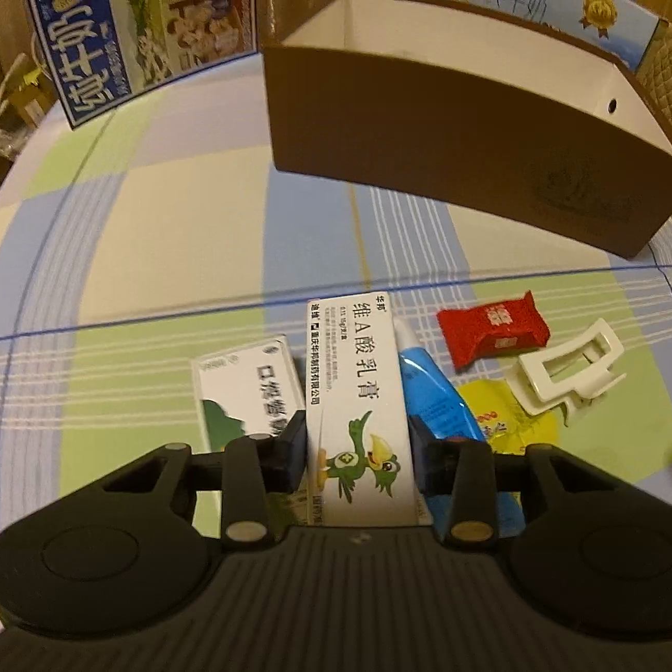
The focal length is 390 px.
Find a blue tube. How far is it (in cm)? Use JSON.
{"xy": [431, 397], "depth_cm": 20.0}
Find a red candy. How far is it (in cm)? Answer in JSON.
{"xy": [503, 327], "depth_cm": 22.3}
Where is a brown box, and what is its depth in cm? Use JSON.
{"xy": [497, 112], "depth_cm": 21.7}
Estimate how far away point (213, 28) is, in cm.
36.0
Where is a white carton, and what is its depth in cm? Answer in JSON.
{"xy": [359, 468], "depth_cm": 12.6}
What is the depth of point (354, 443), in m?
0.132
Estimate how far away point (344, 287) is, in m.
0.260
